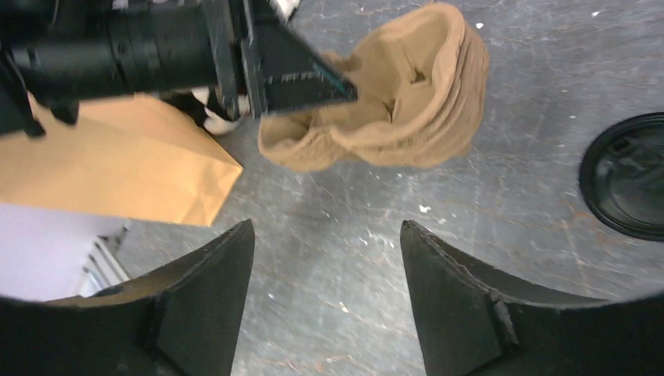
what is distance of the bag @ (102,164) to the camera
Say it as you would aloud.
three hundred fifty-nine millimetres
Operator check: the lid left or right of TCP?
right
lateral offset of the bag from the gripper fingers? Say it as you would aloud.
two hundred forty-two millimetres to the left
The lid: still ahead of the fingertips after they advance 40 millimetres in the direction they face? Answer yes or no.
yes
